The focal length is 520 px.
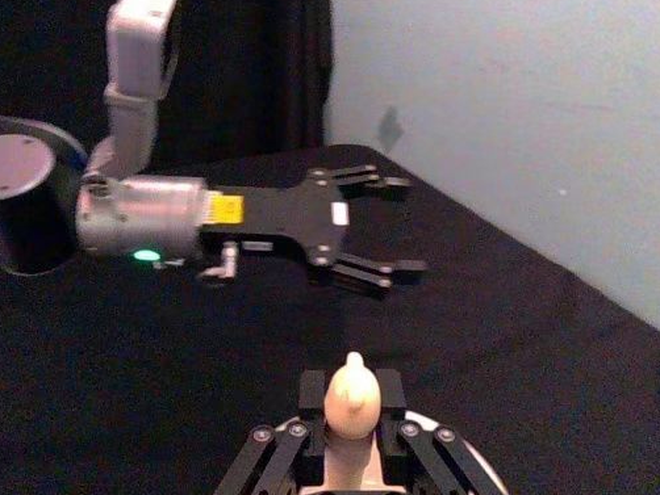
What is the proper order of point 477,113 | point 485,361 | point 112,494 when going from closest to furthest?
point 112,494 < point 485,361 < point 477,113

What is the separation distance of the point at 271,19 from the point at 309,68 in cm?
10.6

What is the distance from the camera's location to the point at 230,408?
38.0cm

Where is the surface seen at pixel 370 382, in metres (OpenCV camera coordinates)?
(0.011, 0.037, 0.143)

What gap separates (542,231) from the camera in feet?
1.840

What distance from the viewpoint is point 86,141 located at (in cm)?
84.5

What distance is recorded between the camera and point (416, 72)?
2.293 ft

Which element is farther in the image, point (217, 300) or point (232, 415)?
point (217, 300)

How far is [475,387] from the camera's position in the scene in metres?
0.398

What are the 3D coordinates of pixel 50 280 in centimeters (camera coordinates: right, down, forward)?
(-27.8, 3.3, 51.2)

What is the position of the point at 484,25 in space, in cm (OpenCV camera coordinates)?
(17.3, -24.9, 56.6)

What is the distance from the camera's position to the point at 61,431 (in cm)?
35.6

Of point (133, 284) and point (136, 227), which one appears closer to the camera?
point (136, 227)

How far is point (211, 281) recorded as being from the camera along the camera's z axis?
0.338m

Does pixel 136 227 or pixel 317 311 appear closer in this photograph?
pixel 136 227

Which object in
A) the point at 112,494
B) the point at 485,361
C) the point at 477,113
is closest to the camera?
the point at 112,494

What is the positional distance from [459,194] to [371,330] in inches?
11.50

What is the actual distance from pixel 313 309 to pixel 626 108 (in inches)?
12.89

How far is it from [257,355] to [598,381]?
26.7 cm

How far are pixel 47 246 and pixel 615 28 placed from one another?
475 mm

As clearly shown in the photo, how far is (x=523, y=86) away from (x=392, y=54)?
25.9cm

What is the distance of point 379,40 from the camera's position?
2.492 feet

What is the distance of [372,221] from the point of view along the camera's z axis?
24.72 inches
